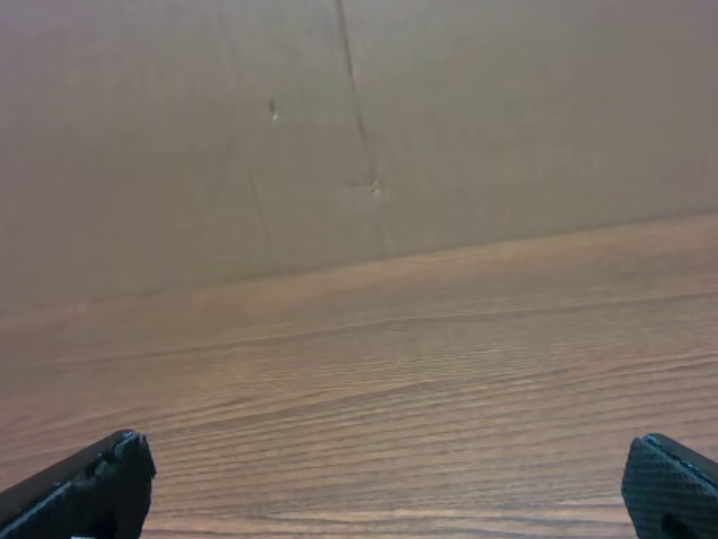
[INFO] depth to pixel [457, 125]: 0.575 m
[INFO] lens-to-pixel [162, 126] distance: 0.635 m
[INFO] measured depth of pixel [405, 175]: 0.608 m
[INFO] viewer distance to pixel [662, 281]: 0.455 m
